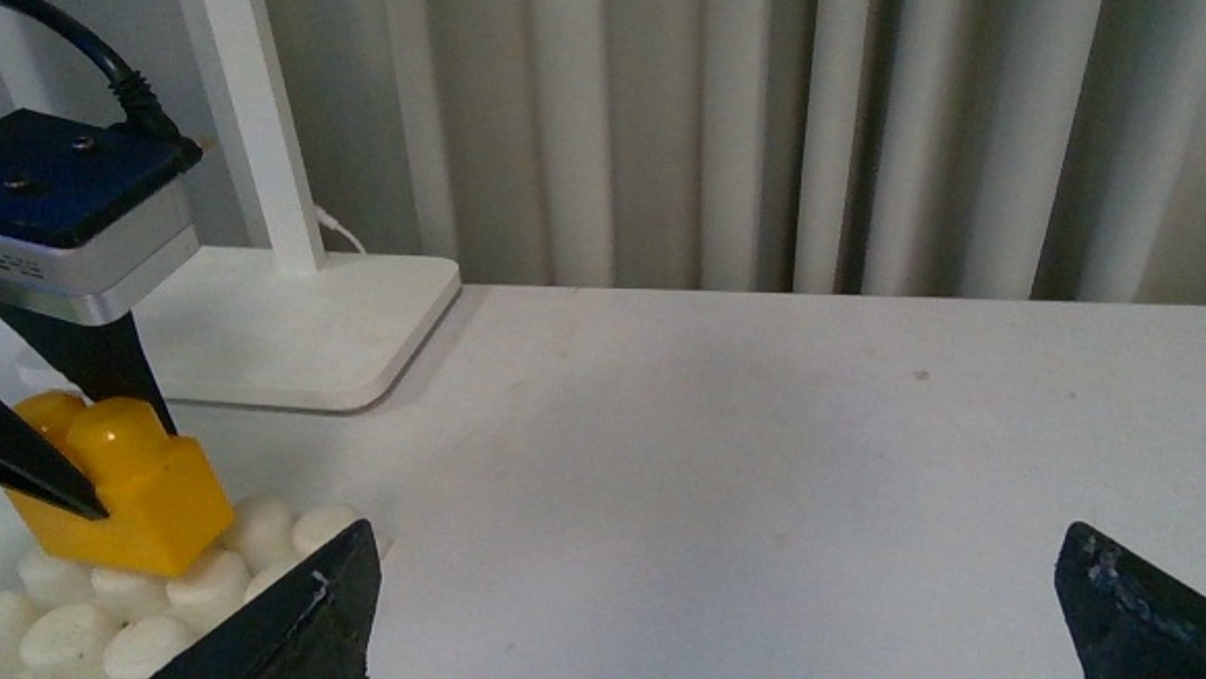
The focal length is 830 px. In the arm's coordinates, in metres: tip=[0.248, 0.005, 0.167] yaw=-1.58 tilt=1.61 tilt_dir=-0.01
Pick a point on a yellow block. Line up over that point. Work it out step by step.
Yellow block: pixel (160, 493)
Where the gripper would land: below the image
Offset right in the image ~ -0.158 m
Offset up in the image ~ 0.127 m
Image right, in the arm's axes = (cos(yaw), sin(yaw)) = (cos(-1.58), sin(-1.58)) = (-0.009, -1.000)
Image up, in the arm's axes = (-sin(yaw), cos(yaw)) = (1.000, -0.009)
Move = offset right * image right + offset up * image up = -0.158 * (-0.009, -1.000) + 0.127 * (1.000, -0.009) = (0.128, 0.157) m
New position = tip + move = (0.248, 0.005) + (0.128, 0.157) = (0.376, 0.162) m
Length of the move = sqrt(0.128**2 + 0.157**2) = 0.203 m
Lined up before moving (within 0.02 m)? 0.203 >= 0.02, so no
